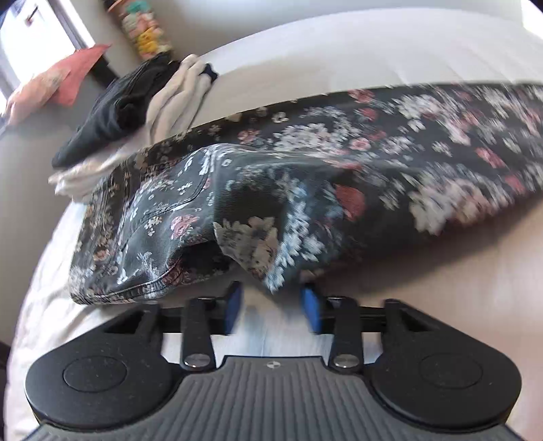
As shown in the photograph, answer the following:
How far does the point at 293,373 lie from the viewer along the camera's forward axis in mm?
57

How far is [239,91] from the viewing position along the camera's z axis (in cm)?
38.3

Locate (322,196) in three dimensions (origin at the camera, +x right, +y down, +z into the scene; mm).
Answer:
(25, -15, 122)

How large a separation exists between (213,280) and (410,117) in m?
0.229

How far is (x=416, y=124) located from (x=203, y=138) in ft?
0.759

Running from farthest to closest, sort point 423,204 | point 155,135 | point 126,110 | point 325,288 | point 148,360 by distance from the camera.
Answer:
point 155,135
point 126,110
point 325,288
point 423,204
point 148,360

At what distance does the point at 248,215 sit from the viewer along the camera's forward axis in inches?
5.38

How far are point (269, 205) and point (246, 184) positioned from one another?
1.7cm

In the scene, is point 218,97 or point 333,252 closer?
point 333,252

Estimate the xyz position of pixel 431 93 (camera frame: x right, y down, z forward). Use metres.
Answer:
(0.181, -0.151, 0.216)

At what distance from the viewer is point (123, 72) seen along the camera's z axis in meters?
1.423

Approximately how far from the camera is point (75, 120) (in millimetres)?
1100

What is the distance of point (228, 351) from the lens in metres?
0.145

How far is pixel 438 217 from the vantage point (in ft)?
0.378

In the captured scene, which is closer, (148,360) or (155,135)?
(148,360)

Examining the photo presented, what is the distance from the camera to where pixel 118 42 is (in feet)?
4.296

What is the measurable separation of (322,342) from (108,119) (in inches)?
15.38
